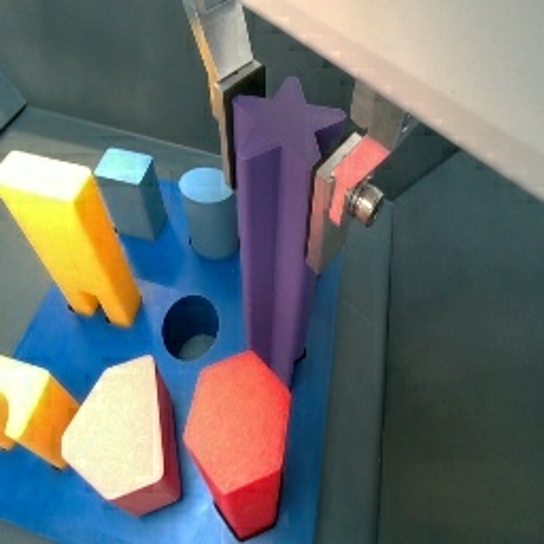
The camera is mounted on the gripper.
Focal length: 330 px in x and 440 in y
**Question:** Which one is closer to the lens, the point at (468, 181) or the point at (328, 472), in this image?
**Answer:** The point at (328, 472).

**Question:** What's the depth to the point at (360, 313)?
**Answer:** 0.318 m.

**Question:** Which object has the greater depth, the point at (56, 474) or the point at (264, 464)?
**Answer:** The point at (56, 474).

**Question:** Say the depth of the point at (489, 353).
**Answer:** 0.224 m.

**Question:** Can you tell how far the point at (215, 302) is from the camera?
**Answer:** 0.264 m.

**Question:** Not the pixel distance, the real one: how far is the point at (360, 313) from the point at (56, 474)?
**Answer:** 0.257 m.

